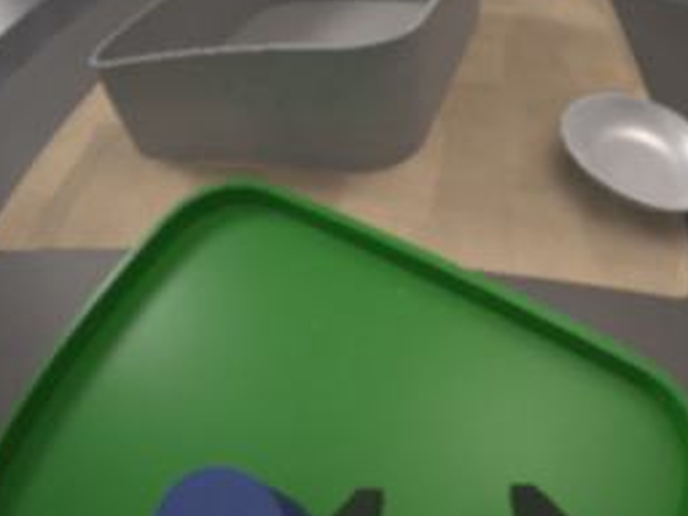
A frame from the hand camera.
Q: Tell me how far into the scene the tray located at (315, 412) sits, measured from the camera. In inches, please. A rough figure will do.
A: 6 in.
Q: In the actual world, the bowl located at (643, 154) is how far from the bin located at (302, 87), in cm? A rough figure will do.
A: 17 cm.
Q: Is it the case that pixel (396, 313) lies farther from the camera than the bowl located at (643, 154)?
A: No.
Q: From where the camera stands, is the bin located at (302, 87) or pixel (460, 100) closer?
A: The bin located at (302, 87).
